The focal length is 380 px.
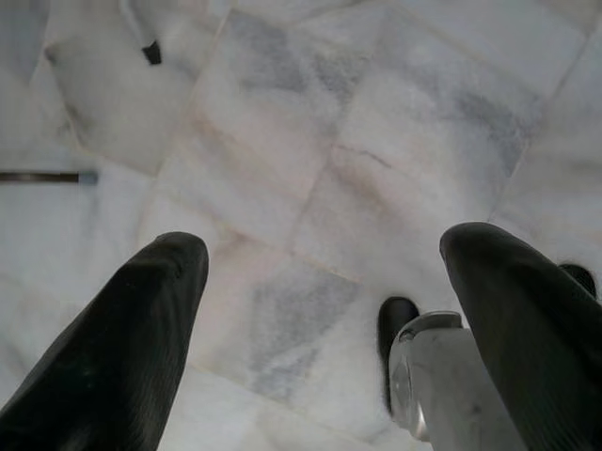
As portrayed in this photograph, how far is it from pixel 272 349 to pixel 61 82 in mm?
634

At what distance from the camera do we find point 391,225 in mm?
611

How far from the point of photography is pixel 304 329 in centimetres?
62.5

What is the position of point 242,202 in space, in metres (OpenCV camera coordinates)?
(-0.106, -0.037, 0.647)

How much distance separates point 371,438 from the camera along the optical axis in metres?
0.615

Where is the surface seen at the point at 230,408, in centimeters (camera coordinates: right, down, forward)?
(-12.6, 31.2, 64.3)

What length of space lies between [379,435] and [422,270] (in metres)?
0.278

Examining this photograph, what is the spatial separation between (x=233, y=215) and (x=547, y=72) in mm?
546

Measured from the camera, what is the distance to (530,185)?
0.586 m

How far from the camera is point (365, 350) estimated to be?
0.610 meters

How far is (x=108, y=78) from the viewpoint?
693 mm

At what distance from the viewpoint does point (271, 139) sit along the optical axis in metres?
0.642

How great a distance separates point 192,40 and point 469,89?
47.4 centimetres

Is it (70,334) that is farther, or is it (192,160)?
(192,160)

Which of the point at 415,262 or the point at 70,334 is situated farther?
the point at 415,262

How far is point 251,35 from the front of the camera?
649 millimetres

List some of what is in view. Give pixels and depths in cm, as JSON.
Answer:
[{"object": "grey marble floor", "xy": [357, 123], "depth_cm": 62.2}]
